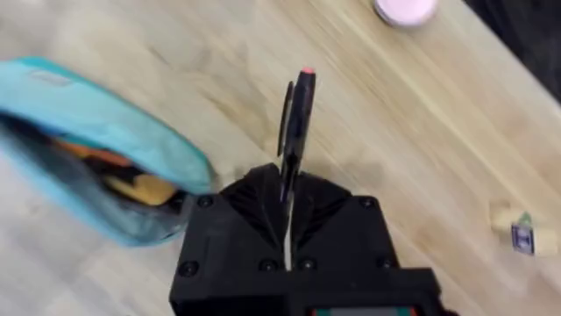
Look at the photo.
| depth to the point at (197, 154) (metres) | 0.334 |
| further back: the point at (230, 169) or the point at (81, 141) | point at (230, 169) |
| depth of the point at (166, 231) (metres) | 0.302 |
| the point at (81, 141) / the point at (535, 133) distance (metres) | 0.539 |
